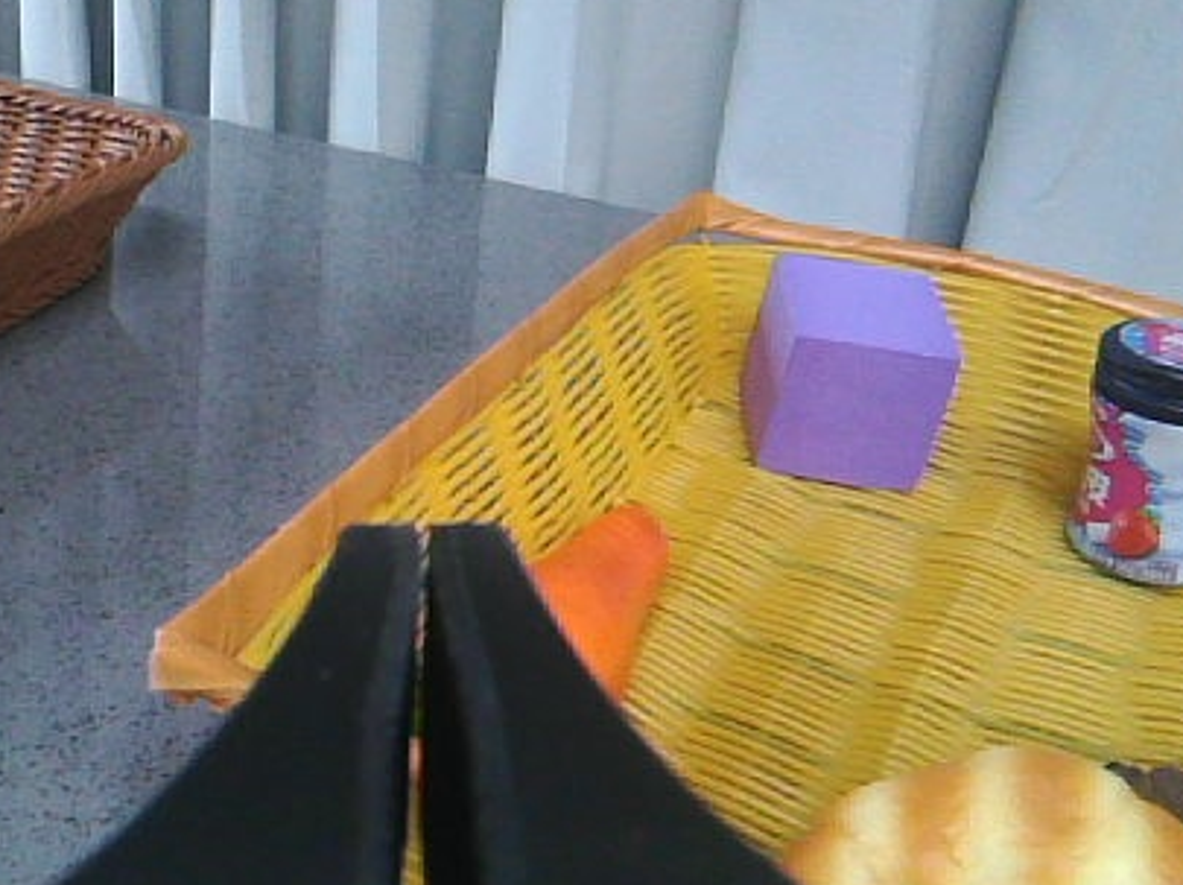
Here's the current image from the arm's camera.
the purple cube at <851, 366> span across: 0.07 m
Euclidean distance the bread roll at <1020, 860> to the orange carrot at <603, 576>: 0.13 m
